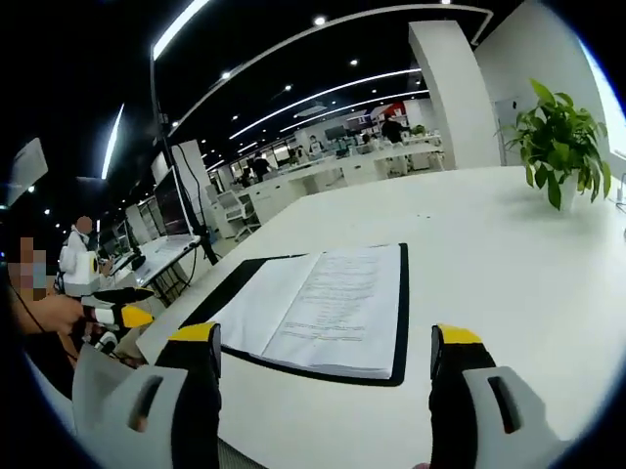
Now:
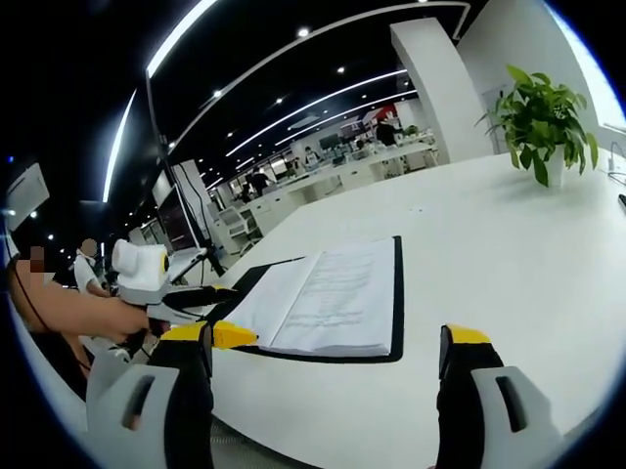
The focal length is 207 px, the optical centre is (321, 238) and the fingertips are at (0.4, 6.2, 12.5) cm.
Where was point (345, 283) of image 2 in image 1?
[347, 292]
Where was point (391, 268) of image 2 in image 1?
[397, 280]
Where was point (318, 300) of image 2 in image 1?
[316, 308]
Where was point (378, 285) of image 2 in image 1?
[383, 299]
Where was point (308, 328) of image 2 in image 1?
[305, 340]
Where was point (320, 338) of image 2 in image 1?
[317, 353]
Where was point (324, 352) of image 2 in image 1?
[321, 369]
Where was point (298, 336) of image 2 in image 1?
[293, 348]
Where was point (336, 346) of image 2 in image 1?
[336, 365]
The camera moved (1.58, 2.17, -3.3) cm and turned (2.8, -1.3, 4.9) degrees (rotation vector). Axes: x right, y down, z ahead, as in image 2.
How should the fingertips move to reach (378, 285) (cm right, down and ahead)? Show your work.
Match in image 1: (383, 299)
Lens distortion: small
Without the rotation = (383, 299) rotated by (-2.8, 1.3, -4.9) degrees = (395, 305)
Disparity in y = 305 - 285 = 20 px
Pixels from centre = 305 - 238 = 67 px
Depth = (focal length · move down - pixels from centre · move ahead) / disparity = (207 · 2.17 - 67 · (-3.3)) / 20 = (449.19 - (-221.1)) / 20 = 670.29 / 20 = 33.5 cm
Right of the camera ≈ 9.8 cm
Down from the camera ≈ 8.0 cm
Offset = (right, down, depth) - fingertips = (9.8, 8.0, 33.5) - (0.4, 6.2, 12.5) = (9.4, 1.8, 21.0) cm
If I closed now, would that point be between the fingertips? no
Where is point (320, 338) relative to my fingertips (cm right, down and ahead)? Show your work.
Match in image 1: (317, 353)
Lens distortion: too large to triangulate
Depth ≈ 27.0 cm
Right of the camera ≈ -0.1 cm
Down from the camera ≈ 14.2 cm
Offset = (right, down, depth) - fingertips = (-0.1, 14.2, 27.0) - (0.4, 6.2, 12.5) = (-0.5, 8.0, 14.5) cm
If I closed now, would that point be between the fingertips? no
